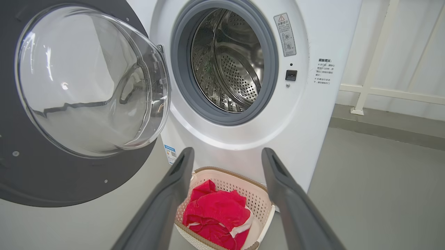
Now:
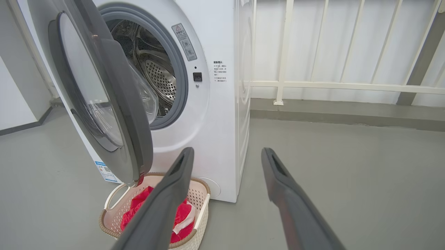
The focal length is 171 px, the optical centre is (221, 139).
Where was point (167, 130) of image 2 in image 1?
[240, 128]
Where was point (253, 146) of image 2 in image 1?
[320, 157]
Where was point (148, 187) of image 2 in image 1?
[209, 180]
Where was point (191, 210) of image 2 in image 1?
[250, 217]
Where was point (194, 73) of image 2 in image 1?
[287, 71]
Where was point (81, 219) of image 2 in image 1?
[145, 196]
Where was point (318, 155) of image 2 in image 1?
[405, 184]
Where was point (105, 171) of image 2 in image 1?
[171, 155]
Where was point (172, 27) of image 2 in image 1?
[274, 17]
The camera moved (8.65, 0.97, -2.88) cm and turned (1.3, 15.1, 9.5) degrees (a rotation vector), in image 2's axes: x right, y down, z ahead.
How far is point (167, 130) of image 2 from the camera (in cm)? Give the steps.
In image 1: (240, 128)
Lens distortion: small
Without the rotation = (240, 128) rotated by (-1.3, -15.1, -9.5) degrees = (193, 133)
Shift in x = 193 - 167 = 26 px
Pixels from centre = 193 - 221 = -28 px
Depth = (focal length * move right - pixels from centre * move ahead) / shift = (171 * 8.65 - (-28) * (-2.88)) / 26 = (1479.15 - 80.64) / 26 = 1398.51 / 26 = 53.8 cm
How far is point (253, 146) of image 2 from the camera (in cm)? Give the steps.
In image 1: (320, 157)
Lens distortion: small
Without the rotation = (320, 157) rotated by (-1.3, -15.1, -9.5) degrees = (269, 147)
Shift in x = 269 - 253 = 16 px
Pixels from centre = 269 - 221 = 48 px
Depth = (focal length * move right - pixels from centre * move ahead) / shift = (171 * 8.65 - 48 * (-2.88)) / 16 = (1479.15 - (-138.24)) / 16 = 1617.39 / 16 = 101.1 cm
